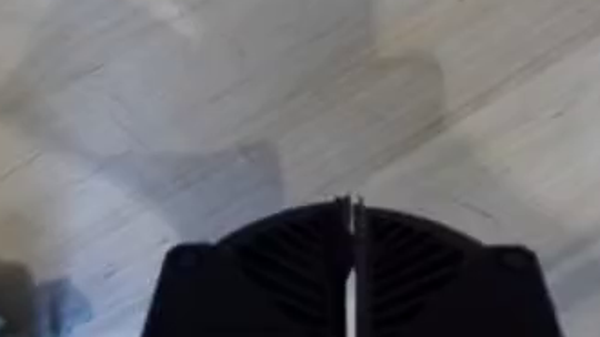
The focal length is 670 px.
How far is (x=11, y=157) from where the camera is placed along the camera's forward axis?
0.807 ft

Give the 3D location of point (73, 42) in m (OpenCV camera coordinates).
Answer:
(-0.078, -0.043, 0.235)

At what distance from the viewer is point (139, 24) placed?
0.236m

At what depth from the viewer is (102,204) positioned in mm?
258

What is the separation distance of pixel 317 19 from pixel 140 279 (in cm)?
12.4

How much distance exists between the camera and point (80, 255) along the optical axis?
0.264m

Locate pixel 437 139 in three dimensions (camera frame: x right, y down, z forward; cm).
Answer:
(5.6, -1.2, 26.8)

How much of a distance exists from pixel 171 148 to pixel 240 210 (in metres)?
0.037

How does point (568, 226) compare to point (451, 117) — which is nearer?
point (451, 117)

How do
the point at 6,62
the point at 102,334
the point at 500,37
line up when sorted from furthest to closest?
1. the point at 102,334
2. the point at 500,37
3. the point at 6,62

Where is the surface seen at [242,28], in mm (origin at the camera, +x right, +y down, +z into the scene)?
(-20, -51, 241)

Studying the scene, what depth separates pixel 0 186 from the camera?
0.249m

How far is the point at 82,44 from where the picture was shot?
0.236m

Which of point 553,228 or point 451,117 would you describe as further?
point 553,228

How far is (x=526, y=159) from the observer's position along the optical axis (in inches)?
10.92

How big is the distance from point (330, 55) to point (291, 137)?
0.035 meters

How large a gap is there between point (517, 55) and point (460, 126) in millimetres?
36

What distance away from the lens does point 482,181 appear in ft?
0.913

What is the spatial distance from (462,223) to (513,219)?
2.4 centimetres

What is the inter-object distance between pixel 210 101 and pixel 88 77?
0.141 feet

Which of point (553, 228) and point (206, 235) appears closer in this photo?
point (206, 235)

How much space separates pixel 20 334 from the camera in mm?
271

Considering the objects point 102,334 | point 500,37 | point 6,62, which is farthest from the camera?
point 102,334
